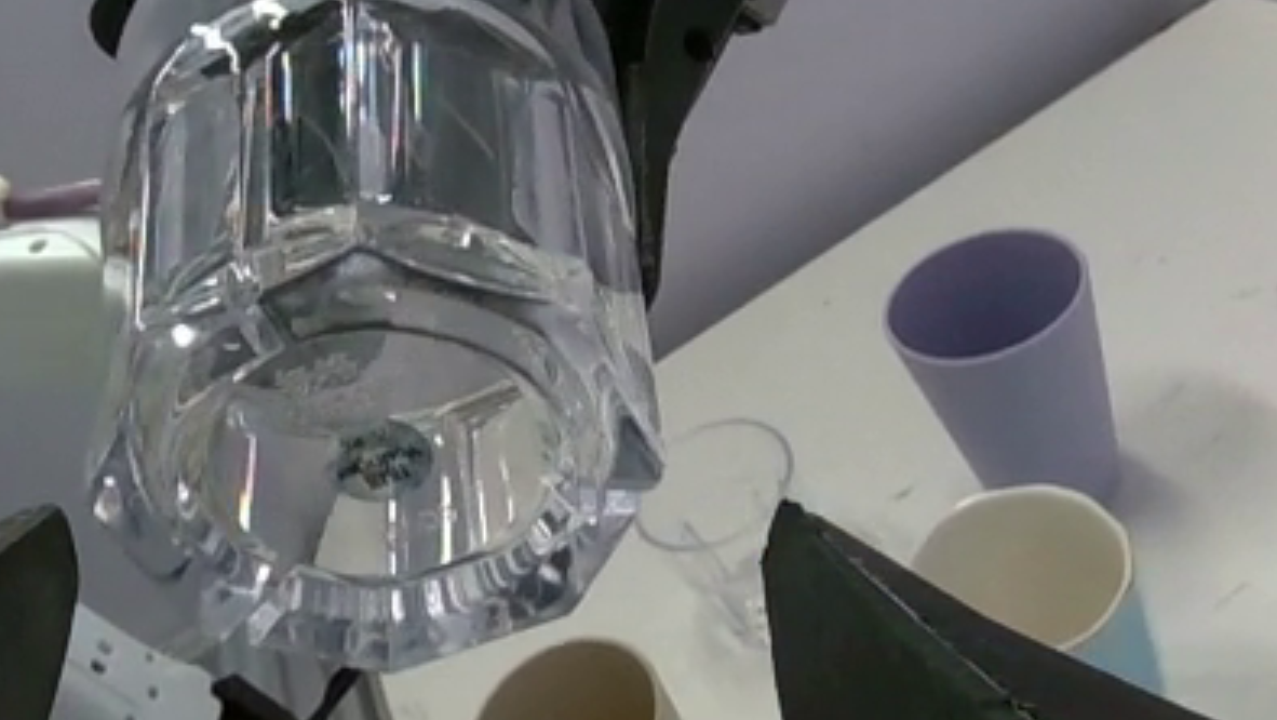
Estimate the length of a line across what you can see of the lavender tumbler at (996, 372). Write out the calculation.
Actual size ~ 7.6 cm
Endpoints: (922, 385), (1101, 355)
Size in pixels = sqrt((1101 - 922)**2 + (385 - 355)**2) = 181 px
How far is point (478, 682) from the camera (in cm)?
73.5
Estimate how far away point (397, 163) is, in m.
0.144
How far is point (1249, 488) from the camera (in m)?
0.568
